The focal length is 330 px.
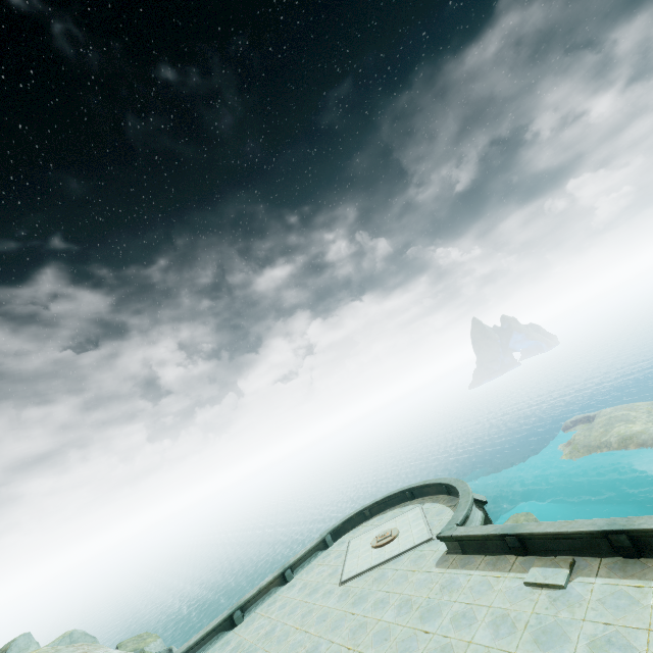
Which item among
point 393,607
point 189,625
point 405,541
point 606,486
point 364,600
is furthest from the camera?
point 189,625

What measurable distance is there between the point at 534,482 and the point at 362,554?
37711mm

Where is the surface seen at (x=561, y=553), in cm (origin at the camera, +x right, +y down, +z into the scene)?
(845, 815, 1173)

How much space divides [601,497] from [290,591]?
3696 centimetres

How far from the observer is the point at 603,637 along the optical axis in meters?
8.31

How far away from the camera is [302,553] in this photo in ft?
74.9

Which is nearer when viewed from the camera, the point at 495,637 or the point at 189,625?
the point at 495,637

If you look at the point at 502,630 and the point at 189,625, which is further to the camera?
the point at 189,625

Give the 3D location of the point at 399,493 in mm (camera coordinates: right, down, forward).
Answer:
(5677, 12981, 25406)

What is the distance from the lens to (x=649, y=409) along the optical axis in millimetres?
43500

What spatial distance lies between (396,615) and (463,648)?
3.72 metres

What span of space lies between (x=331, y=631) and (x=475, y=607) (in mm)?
6712

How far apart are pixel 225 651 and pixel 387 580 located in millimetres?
9444

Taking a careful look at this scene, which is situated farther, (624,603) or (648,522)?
(648,522)

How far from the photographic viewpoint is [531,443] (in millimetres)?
77250

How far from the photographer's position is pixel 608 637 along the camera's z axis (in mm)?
8250

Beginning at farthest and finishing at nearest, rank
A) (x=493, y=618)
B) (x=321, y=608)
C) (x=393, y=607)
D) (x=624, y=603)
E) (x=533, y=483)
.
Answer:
1. (x=533, y=483)
2. (x=321, y=608)
3. (x=393, y=607)
4. (x=493, y=618)
5. (x=624, y=603)

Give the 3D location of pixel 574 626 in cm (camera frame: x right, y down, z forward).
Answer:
(681, 823, 895)

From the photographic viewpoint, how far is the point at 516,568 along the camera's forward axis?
12219 millimetres

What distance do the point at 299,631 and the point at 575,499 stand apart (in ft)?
126

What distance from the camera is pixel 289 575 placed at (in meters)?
21.7

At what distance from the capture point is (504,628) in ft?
32.9

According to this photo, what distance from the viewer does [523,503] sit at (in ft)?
128
